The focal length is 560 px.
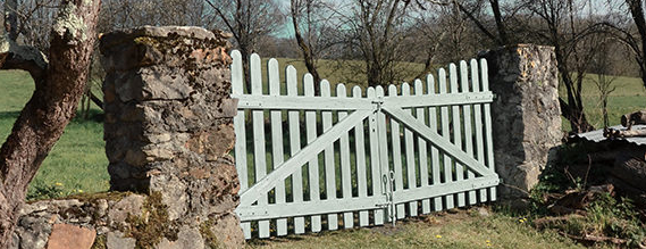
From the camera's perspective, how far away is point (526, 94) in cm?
635

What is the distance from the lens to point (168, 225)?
3.75m

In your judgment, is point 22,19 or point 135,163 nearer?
point 22,19

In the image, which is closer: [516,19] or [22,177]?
[22,177]

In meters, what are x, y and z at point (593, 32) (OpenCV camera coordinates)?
(5.57, -1.90, 11.79)

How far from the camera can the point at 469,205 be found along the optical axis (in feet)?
21.0

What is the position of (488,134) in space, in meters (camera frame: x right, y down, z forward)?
(1.88, 0.12, 6.44)

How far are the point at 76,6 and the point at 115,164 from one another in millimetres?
1511

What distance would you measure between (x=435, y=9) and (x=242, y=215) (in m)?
9.40

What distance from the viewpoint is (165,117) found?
377cm

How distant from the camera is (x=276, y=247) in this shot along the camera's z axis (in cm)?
463

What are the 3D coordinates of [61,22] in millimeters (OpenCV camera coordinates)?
(-1293, -506, 2727)

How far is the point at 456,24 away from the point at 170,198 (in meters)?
9.11

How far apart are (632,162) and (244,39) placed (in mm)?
9864

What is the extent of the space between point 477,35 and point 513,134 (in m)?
8.20

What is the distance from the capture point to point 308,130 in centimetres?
499

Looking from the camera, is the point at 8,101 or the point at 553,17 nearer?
the point at 553,17

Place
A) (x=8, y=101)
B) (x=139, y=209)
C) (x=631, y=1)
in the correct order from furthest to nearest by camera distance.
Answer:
(x=8, y=101) → (x=631, y=1) → (x=139, y=209)

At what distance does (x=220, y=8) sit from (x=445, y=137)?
1158 centimetres

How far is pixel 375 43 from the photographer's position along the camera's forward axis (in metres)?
12.0

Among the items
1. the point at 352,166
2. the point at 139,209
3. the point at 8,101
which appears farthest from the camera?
the point at 8,101

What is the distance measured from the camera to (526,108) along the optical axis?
20.8 feet

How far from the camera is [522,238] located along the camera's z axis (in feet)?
18.3
